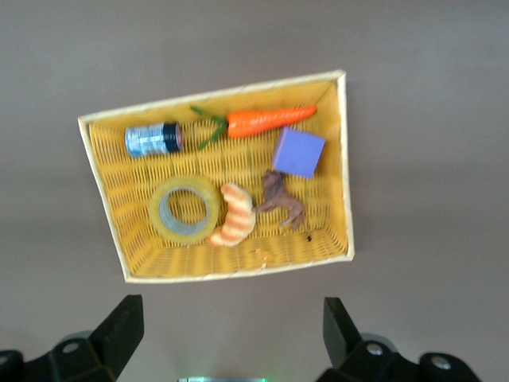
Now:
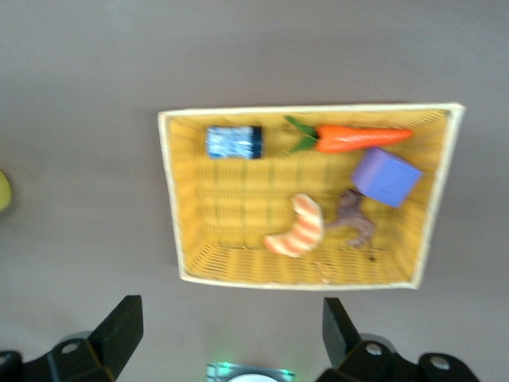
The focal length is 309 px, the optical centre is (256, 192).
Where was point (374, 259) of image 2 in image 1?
[312, 239]
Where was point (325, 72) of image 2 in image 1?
[227, 66]
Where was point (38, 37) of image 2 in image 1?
out of view
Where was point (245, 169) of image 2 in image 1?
[172, 166]
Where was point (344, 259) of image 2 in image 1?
[283, 243]
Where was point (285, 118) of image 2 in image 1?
[192, 109]
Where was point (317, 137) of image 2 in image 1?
[228, 124]
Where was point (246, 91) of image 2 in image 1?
[161, 94]
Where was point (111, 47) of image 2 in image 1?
[37, 72]
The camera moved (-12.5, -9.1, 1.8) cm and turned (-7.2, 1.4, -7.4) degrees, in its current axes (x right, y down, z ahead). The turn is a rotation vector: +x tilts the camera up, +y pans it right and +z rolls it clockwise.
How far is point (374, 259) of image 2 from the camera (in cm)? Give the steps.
Same point in image 1: (312, 239)
Lens distortion: small
Without the rotation = (312, 239) rotated by (7.2, -1.4, 7.4) degrees = (300, 206)
Disparity in x = 300 − 374 = -74 px
Pixels from centre = 300 − 256 = 44 px
Depth = (focal length × move right − pixels from centre × move ahead) / disparity = (309 × (-12.5) − 44 × 1.8) / (-74) = (-3862.5 − 79.2) / (-74) = -3941.7 / (-74) = 53.3 cm
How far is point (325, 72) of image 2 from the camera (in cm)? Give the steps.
Same point in image 1: (227, 66)
Lens distortion: small
Without the rotation = (227, 66) rotated by (7.2, -1.4, 7.4) degrees = (237, 14)
Disparity in x = 237 − 325 = -88 px
Pixels from centre = 237 − 256 = -19 px
Depth = (focal length × move right − pixels from centre × move ahead) / disparity = (309 × (-12.5) − (-19) × 1.8) / (-88) = (-3862.5 − (-34.2)) / (-88) = -3828.3 / (-88) = 43.5 cm
